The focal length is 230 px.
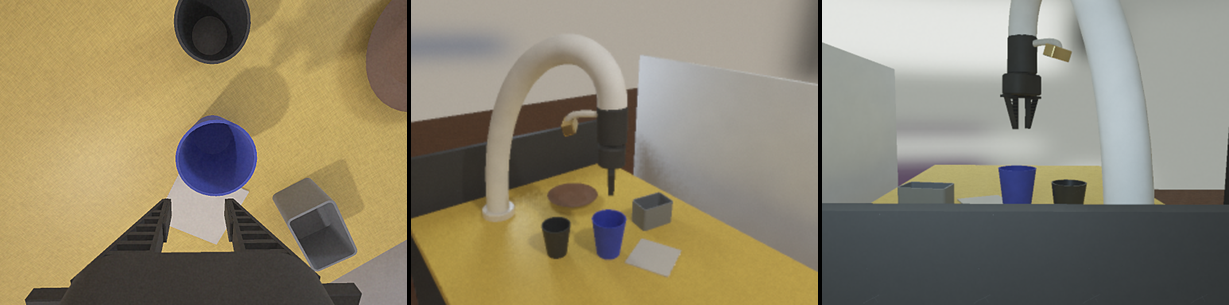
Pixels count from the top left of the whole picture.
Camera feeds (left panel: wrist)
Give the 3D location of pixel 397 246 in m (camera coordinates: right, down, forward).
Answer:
(0.453, 0.220, 0.541)

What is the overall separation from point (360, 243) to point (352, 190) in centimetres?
10.4

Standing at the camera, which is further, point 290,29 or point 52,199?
point 52,199

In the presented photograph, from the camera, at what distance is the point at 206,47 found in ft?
0.947

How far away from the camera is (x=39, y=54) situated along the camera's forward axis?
294mm

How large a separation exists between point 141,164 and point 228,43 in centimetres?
20.0

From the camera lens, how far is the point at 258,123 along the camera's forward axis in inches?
12.75

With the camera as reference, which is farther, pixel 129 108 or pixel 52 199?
pixel 52 199

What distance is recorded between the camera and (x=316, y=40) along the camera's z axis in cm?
29.1

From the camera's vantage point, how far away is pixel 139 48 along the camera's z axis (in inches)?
11.51

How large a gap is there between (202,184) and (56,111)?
8.75 inches

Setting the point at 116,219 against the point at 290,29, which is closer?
the point at 290,29

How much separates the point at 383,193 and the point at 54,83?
50.0 centimetres

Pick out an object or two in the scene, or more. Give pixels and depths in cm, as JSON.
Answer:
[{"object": "cup", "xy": [215, 156], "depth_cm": 32.5}, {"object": "tile", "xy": [200, 211], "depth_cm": 36.4}, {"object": "bin", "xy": [316, 225], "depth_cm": 37.5}]

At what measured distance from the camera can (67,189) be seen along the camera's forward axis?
1.162 feet

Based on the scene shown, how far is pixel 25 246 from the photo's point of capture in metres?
0.387

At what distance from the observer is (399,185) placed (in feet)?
1.168

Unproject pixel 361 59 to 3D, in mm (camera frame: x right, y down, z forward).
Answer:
(203, -120, 298)
